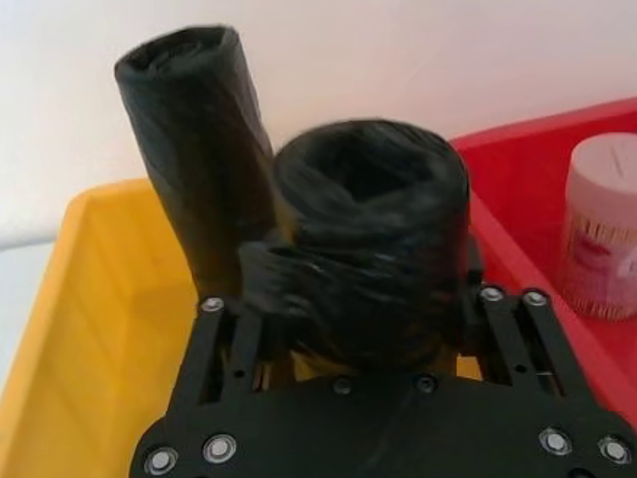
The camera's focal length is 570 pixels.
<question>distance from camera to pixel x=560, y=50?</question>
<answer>384 mm.</answer>
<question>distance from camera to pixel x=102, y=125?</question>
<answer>379 mm.</answer>
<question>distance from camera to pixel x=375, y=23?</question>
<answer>347 mm.</answer>
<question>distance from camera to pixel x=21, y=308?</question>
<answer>366 mm.</answer>
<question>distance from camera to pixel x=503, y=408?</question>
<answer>113 mm.</answer>
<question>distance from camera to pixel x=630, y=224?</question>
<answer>267 mm.</answer>
